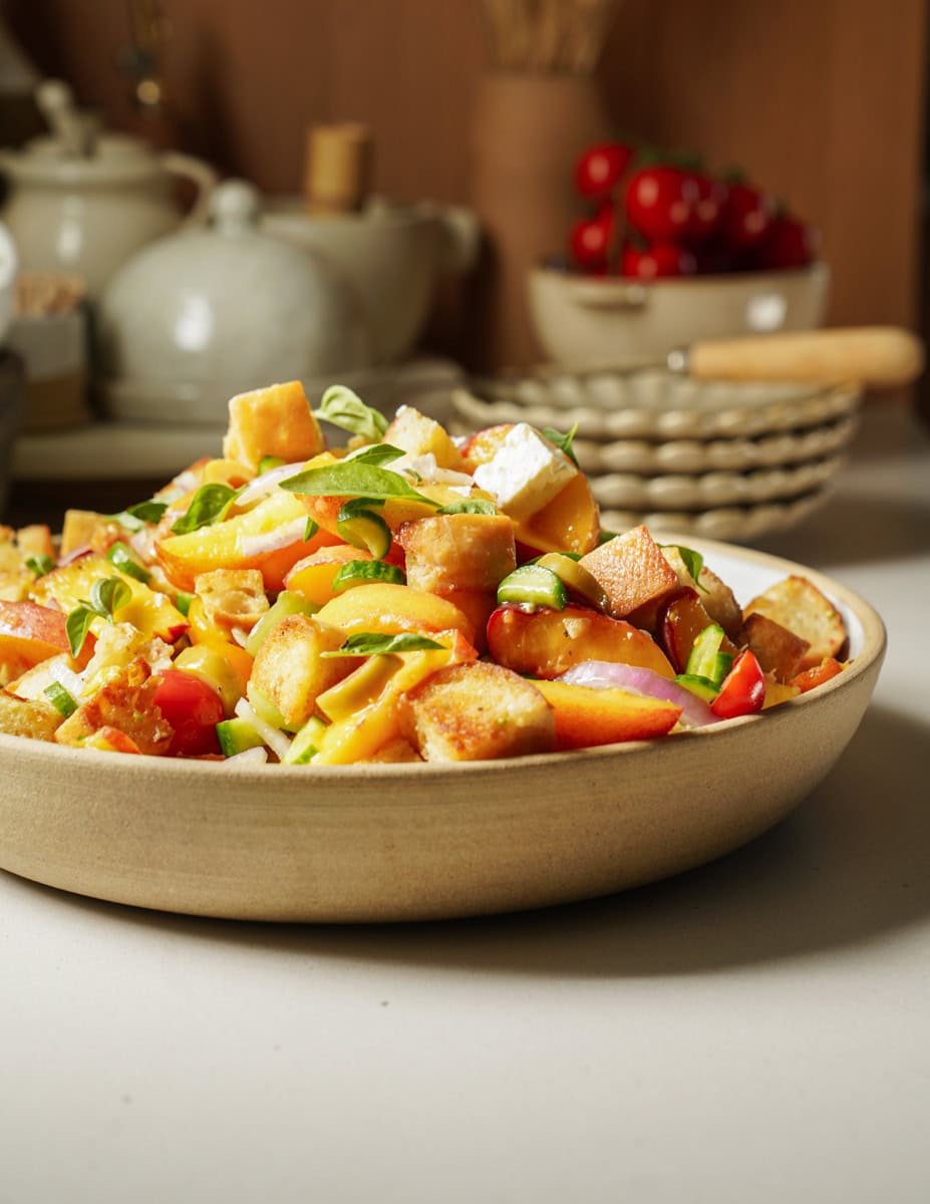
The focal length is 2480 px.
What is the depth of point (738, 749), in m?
0.685
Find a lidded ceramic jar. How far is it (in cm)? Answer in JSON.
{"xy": [221, 318], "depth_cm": 112.0}
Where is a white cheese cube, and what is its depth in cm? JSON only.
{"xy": [524, 472], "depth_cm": 73.4}
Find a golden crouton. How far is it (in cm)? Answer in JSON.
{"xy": [478, 714], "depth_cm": 67.1}
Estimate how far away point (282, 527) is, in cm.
74.7
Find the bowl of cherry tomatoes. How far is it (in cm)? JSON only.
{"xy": [671, 263], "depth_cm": 122.4}
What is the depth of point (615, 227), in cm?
124.4
